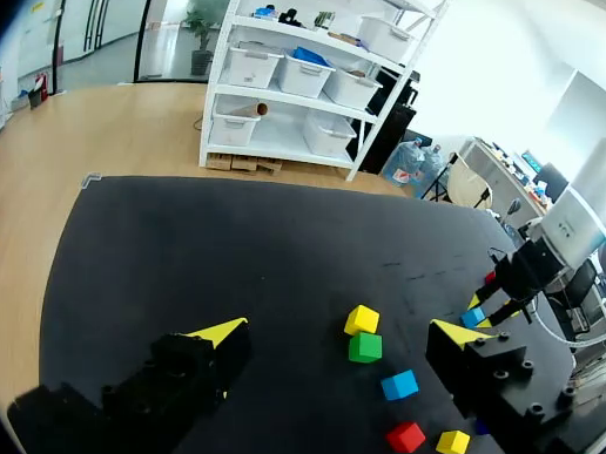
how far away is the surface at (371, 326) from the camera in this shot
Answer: 276 millimeters
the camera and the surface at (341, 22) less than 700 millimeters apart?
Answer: no
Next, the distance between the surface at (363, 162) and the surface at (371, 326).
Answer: 1912 millimeters
